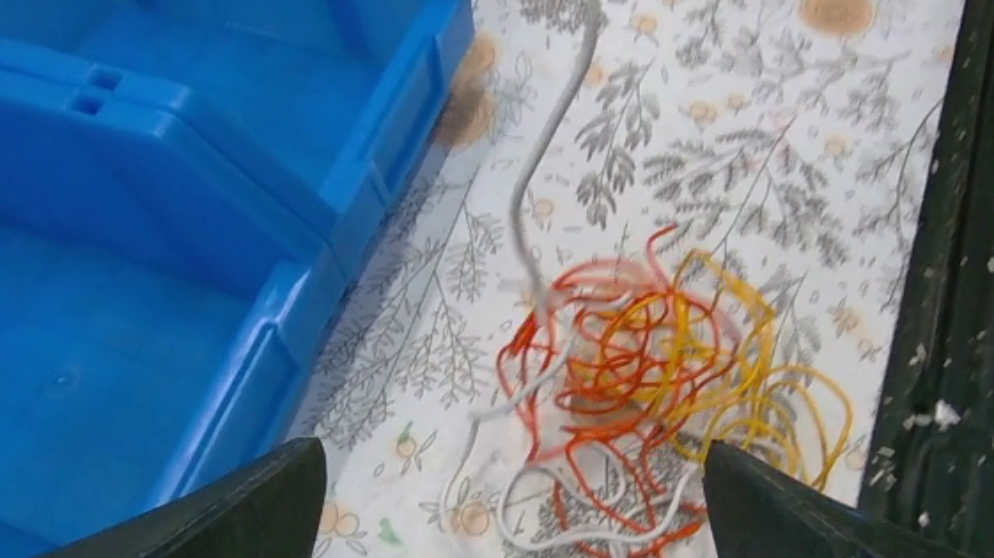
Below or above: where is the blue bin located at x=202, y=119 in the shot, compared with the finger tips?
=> above
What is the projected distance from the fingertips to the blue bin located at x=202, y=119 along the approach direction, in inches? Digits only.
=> 5.0
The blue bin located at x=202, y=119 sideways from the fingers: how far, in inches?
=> left by 4.1
